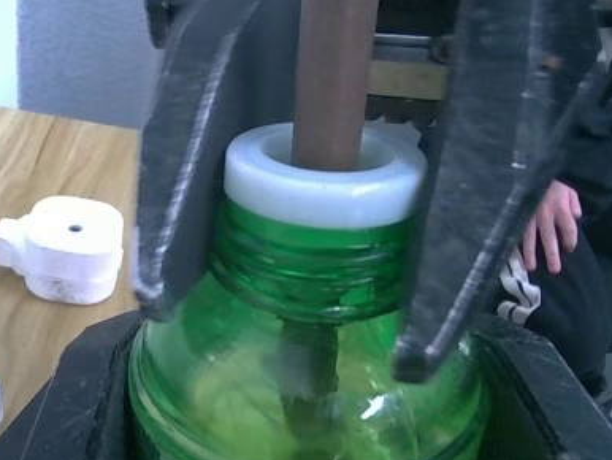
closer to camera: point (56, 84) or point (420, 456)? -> That would be point (420, 456).
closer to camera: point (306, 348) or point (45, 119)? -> That would be point (306, 348).
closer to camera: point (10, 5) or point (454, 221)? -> That would be point (454, 221).
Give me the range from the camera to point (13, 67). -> Point (13, 67) sits about 68.1 cm away.
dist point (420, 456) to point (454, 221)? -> Just about 2.5 cm.
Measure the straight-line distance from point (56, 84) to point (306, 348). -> ~74.2 cm
